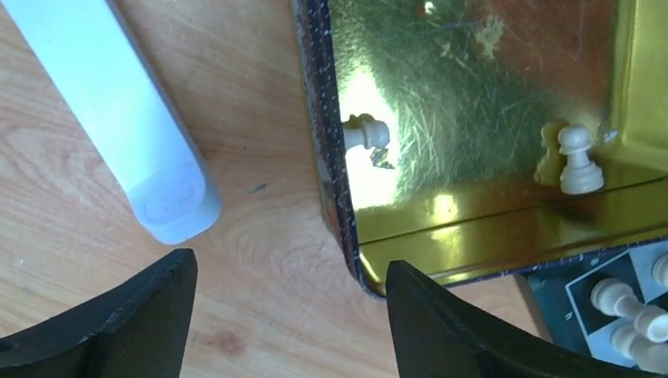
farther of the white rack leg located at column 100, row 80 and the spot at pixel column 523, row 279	the spot at pixel column 523, row 279
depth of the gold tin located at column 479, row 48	20cm
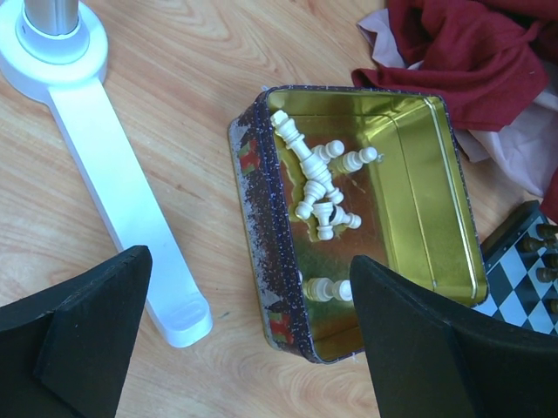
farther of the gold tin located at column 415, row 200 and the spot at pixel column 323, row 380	the gold tin located at column 415, row 200
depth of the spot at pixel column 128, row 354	12cm
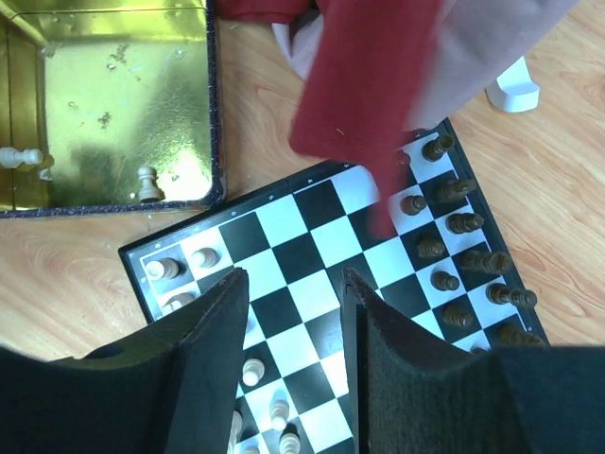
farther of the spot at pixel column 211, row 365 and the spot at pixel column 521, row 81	the spot at pixel column 521, row 81
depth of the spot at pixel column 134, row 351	7cm
